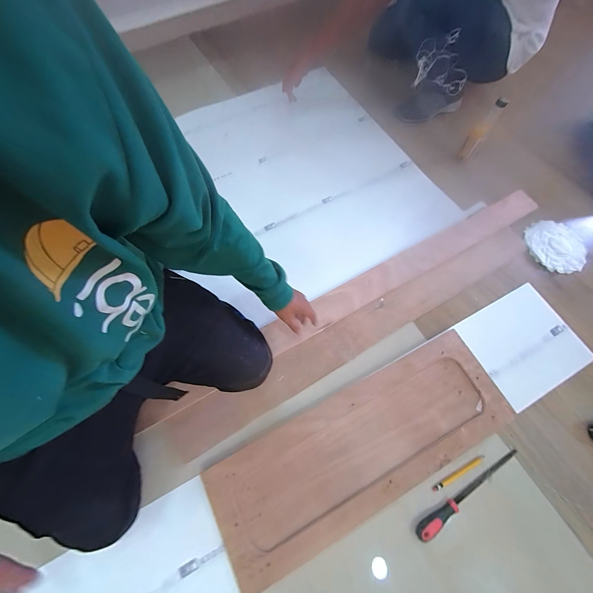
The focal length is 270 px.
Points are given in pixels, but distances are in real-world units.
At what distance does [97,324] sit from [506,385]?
0.86m

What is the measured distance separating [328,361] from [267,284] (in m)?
0.30

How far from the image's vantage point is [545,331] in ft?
2.38

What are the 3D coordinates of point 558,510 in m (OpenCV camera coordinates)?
(0.579, 0.473, 0.589)

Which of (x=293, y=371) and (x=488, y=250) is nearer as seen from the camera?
(x=293, y=371)

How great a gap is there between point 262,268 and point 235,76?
3.588ft

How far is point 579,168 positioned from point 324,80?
0.92 m

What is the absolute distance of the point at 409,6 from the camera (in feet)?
2.38

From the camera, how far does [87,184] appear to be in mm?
158

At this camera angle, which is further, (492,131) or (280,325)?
(492,131)

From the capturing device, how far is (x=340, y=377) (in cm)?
67.5

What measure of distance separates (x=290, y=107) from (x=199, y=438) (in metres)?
1.07

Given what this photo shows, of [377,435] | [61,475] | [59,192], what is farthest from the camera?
[377,435]

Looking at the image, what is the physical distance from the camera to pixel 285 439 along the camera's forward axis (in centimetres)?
61.4

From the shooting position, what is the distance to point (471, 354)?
0.69m

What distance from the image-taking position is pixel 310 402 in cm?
64.8

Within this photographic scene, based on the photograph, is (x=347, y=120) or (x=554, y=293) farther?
(x=347, y=120)

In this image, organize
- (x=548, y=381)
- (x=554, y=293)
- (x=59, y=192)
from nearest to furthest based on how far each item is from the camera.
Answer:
(x=59, y=192) < (x=548, y=381) < (x=554, y=293)

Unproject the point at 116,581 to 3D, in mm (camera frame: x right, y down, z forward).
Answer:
(-369, 585, 547)

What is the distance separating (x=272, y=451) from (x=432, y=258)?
2.147 ft

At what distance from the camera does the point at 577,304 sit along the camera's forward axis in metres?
0.76

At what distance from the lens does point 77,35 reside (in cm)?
13.8

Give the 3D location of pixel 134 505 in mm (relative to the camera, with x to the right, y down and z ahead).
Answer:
(-306, 397, 505)
